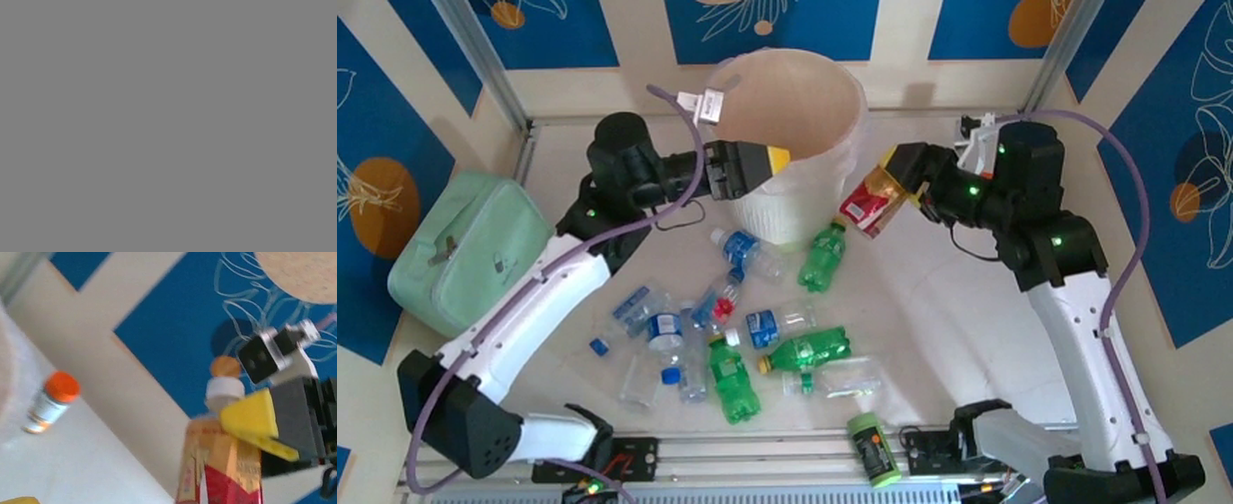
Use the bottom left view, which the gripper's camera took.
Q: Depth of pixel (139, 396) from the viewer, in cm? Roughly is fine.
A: 80 centimetres.
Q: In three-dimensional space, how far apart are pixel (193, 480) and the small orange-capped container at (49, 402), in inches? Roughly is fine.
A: 16 inches.
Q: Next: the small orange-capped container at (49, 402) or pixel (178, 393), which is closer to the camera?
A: The small orange-capped container at (49, 402).
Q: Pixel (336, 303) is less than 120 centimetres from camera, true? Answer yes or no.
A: Yes.
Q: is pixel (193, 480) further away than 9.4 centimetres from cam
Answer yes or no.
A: Yes.
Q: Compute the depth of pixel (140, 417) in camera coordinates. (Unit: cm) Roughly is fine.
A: 80 centimetres.
